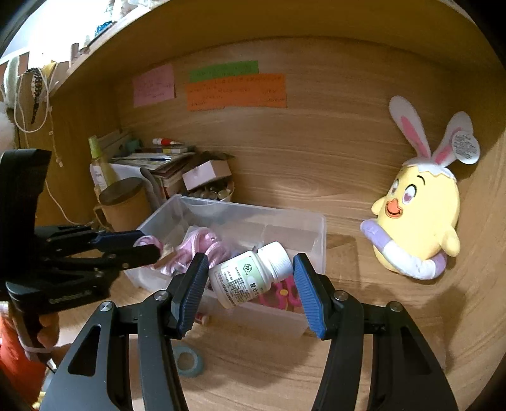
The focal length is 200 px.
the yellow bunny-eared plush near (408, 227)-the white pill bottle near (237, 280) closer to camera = The white pill bottle
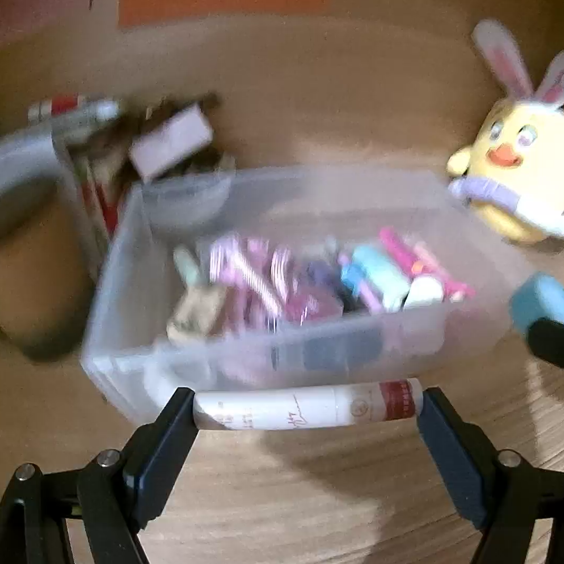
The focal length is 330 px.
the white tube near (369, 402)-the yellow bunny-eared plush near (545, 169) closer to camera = The white tube
